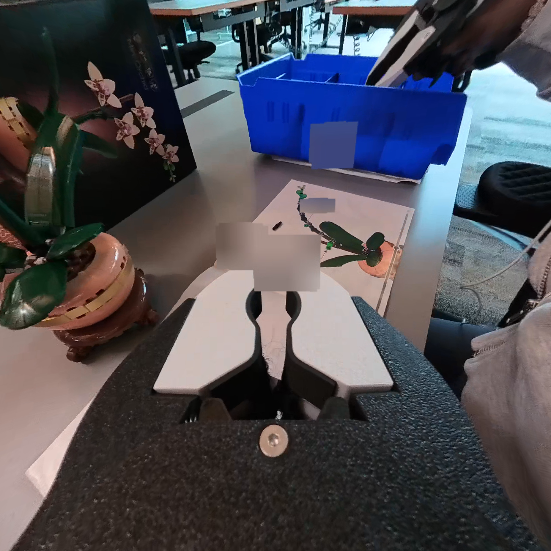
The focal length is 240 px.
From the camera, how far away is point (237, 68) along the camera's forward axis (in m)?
3.398

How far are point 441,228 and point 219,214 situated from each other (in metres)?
0.276

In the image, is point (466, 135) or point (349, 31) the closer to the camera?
point (466, 135)

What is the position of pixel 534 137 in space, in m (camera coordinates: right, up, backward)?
(2.018, 1.081, -1.872)

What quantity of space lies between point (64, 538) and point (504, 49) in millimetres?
509

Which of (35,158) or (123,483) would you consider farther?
(35,158)

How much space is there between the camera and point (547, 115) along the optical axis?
2102mm

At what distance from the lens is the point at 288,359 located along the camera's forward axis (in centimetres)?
7.3

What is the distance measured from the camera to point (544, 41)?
0.865ft

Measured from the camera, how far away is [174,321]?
0.085m

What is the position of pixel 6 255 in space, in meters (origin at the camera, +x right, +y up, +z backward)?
(-0.168, 0.013, -0.148)

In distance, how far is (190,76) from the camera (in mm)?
2630

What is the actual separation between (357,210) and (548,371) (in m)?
0.227

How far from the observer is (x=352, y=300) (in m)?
0.095

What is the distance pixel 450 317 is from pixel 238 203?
0.446 meters

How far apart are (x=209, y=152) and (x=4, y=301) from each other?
0.388m

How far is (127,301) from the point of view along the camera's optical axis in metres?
0.203

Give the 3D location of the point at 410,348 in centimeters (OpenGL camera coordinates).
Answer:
(4.2, -2.2, -7.4)

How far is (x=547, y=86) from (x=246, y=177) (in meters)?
0.391

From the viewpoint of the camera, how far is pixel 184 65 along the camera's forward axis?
2313 millimetres

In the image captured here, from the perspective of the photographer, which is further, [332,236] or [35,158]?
[332,236]

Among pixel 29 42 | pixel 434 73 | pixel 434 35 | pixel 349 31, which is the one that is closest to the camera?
pixel 29 42

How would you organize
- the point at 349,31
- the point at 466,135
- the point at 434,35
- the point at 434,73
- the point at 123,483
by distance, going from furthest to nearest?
1. the point at 349,31
2. the point at 466,135
3. the point at 434,73
4. the point at 434,35
5. the point at 123,483
